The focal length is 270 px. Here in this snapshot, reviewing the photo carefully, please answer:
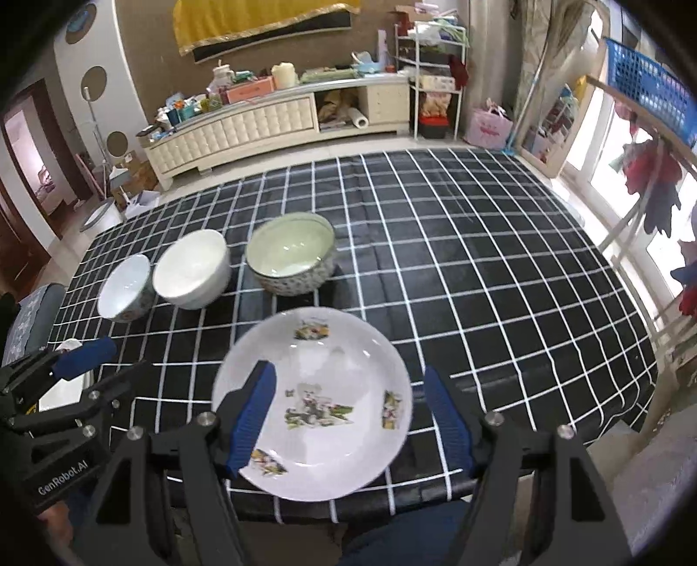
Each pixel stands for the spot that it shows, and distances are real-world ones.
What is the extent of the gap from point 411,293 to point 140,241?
527 millimetres

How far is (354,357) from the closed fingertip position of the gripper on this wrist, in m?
0.120

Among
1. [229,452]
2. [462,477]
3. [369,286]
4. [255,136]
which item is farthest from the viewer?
[255,136]

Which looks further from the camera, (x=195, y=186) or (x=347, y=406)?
(x=195, y=186)

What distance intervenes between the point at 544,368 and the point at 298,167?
531 mm

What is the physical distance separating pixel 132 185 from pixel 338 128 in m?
1.458

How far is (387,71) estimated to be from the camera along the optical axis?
1256mm

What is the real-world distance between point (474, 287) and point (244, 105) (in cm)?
154.5

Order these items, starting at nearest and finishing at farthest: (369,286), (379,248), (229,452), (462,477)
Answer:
1. (229,452)
2. (462,477)
3. (369,286)
4. (379,248)

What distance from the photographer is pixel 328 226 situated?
0.296 meters

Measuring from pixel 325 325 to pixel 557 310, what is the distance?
287 mm

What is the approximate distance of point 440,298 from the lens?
0.290m

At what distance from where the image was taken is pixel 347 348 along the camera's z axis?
25.1cm

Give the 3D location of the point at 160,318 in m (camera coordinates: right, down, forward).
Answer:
(-0.264, 0.032, 0.305)

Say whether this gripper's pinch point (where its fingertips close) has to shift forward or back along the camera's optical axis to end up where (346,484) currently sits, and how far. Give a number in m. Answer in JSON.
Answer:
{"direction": "forward", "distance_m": 0.038}

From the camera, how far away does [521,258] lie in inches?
12.36

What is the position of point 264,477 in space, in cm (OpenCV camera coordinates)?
(-7.0, 14.8, 17.3)

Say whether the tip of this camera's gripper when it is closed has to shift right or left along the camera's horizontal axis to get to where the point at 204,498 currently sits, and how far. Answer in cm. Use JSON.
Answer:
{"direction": "left", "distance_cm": 3.6}

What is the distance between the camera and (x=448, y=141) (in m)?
1.433

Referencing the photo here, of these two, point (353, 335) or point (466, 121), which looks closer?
point (353, 335)

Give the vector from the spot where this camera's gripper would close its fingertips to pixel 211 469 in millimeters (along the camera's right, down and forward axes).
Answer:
(-37, 9, -77)

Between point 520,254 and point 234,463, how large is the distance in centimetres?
39.1

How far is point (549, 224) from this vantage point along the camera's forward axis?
351 millimetres

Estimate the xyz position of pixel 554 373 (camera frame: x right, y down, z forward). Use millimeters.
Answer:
(225, 85, 220)

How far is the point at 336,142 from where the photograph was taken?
58.10 inches

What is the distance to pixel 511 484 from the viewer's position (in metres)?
0.045

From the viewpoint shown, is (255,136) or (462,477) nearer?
(462,477)
